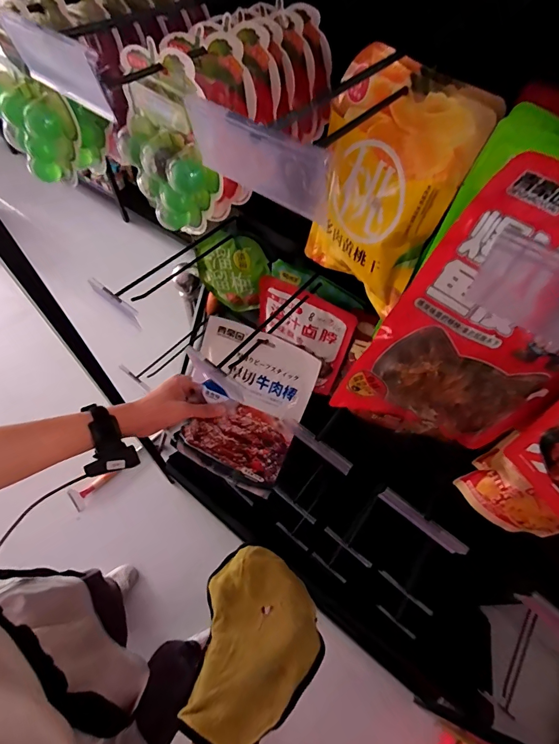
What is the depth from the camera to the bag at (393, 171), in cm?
43.9
